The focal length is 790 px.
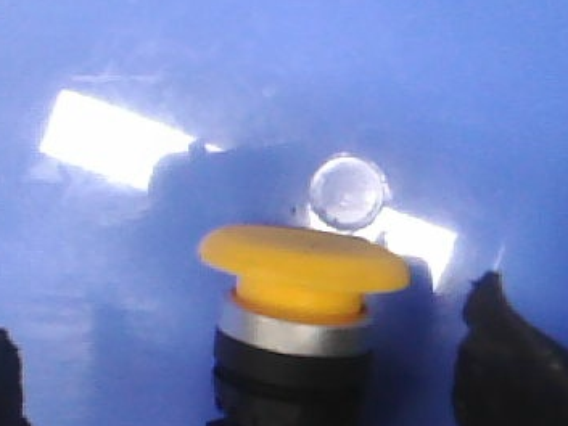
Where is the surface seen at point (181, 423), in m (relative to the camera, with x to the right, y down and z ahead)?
(-0.021, 0.044, 0.164)

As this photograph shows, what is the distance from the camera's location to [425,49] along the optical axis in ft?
0.538

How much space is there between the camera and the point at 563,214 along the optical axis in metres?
0.164

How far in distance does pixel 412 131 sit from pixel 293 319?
0.052m

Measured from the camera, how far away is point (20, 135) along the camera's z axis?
16.2 centimetres

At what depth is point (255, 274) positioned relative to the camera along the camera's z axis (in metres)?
0.134

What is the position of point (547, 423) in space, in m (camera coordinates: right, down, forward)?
(0.030, 0.024, 0.094)

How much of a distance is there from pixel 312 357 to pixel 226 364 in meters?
0.016

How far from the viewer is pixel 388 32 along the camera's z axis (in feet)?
0.537

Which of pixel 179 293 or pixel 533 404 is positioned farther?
pixel 179 293

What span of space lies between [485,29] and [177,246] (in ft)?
0.254

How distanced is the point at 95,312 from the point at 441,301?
7.1cm

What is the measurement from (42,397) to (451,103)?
0.342ft

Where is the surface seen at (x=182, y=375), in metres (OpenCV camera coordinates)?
(-0.021, 0.034, 0.164)

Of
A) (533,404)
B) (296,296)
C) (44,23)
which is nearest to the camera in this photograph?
(533,404)

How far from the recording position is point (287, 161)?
0.537 ft

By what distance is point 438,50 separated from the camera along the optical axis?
0.164 meters

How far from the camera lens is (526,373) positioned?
0.099m

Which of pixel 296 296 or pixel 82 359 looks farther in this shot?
pixel 82 359

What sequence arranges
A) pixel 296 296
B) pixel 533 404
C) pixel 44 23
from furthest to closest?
pixel 44 23 → pixel 296 296 → pixel 533 404

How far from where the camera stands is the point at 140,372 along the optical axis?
16.4cm
